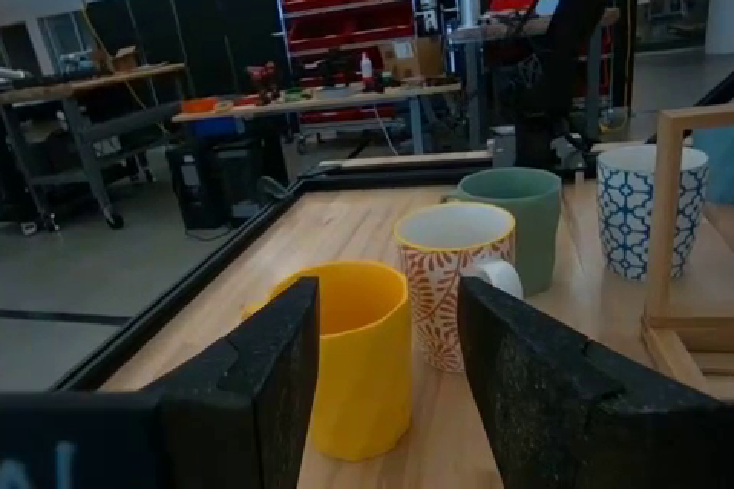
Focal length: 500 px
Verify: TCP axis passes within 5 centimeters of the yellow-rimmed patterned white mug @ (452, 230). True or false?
false
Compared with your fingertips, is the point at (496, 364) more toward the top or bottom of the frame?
bottom
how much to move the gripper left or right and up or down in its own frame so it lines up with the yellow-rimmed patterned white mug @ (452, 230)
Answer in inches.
right: 2.4, then down: 3.0
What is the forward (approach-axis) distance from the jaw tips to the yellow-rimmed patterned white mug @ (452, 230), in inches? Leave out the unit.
9.4
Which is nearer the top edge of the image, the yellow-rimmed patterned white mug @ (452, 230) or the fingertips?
the yellow-rimmed patterned white mug @ (452, 230)
